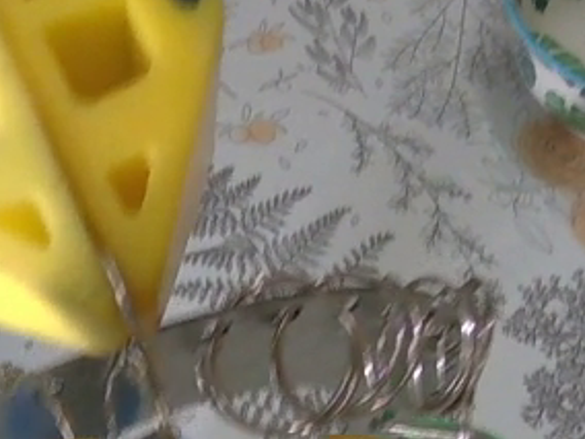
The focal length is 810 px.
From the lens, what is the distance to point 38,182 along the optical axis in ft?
0.265

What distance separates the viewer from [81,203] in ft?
0.273

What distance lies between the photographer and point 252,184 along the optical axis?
330 millimetres

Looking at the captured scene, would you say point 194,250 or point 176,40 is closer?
point 176,40

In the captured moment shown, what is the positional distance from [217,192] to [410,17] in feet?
0.486

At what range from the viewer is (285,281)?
0.304 metres

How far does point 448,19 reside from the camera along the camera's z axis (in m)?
0.404

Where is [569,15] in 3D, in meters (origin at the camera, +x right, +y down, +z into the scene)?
(0.128, -0.095, 0.384)

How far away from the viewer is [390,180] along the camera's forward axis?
0.338m

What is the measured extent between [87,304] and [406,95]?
30.4 centimetres

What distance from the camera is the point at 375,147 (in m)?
0.348

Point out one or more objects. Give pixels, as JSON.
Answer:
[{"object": "keyring", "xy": [332, 347]}]

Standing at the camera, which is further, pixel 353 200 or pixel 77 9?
pixel 353 200

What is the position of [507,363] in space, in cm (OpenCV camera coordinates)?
(7.4, 5.0, 29.4)

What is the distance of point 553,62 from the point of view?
0.312m

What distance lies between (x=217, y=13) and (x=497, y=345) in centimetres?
23.3

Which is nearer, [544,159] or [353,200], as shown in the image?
[353,200]

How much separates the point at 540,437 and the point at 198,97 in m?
0.227
